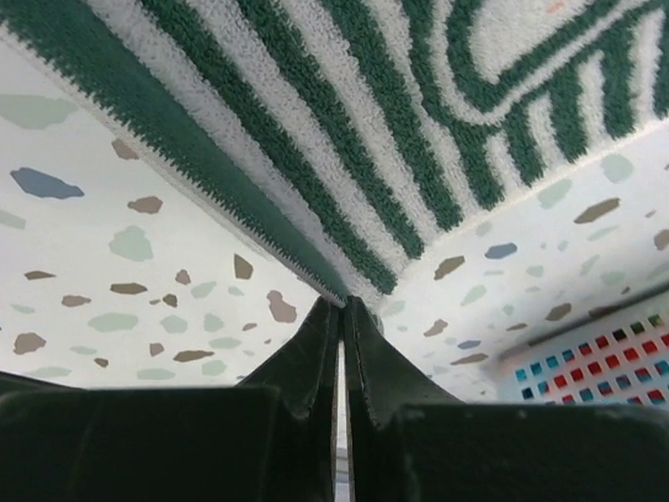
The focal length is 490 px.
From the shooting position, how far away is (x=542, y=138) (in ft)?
0.56

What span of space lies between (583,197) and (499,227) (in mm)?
37

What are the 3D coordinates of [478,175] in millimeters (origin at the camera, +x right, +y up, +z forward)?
(54, 28, 180)

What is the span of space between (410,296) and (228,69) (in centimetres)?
15.3

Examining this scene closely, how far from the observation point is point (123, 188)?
6.25 inches

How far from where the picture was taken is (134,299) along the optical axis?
0.683ft

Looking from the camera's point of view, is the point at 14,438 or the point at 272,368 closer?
the point at 14,438

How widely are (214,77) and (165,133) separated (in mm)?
23

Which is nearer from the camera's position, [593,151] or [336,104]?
[336,104]

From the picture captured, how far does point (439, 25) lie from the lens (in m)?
0.13

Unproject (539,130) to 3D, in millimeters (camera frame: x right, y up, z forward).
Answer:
(72, 43, 169)

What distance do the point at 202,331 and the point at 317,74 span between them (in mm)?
148

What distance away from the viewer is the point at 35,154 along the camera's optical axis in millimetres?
143

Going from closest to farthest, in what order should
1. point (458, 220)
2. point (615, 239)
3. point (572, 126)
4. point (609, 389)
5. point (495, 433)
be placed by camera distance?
point (495, 433) < point (572, 126) < point (458, 220) < point (615, 239) < point (609, 389)

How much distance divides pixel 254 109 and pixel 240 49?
0.061 feet

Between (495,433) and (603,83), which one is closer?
(495,433)

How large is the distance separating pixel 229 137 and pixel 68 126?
0.04 meters

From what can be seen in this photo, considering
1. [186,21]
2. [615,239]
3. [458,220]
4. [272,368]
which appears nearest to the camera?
[272,368]

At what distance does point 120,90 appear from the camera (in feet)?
0.42

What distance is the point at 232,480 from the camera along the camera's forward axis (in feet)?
0.10

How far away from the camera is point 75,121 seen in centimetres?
13.7

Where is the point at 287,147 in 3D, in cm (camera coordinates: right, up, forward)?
(-1.5, 3.3, 15.4)

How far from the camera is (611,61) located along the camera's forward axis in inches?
5.98
